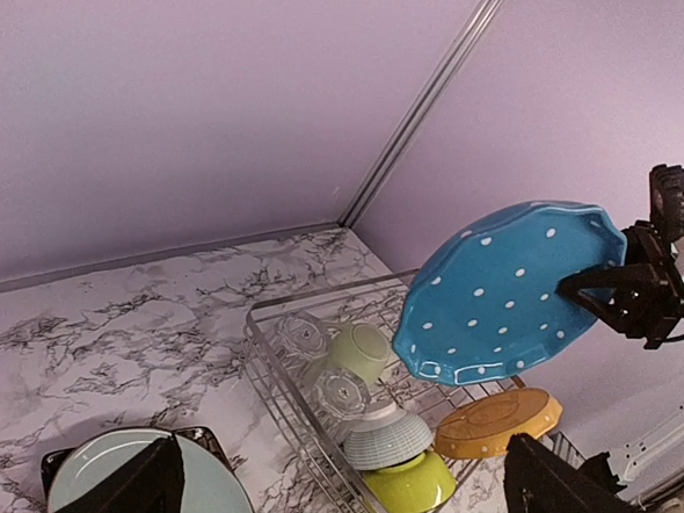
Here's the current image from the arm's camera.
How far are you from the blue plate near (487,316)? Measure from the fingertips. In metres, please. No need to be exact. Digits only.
0.23

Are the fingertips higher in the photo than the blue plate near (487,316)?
no

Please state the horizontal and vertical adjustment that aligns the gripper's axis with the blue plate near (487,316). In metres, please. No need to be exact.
right: 0.11; down: 0.07

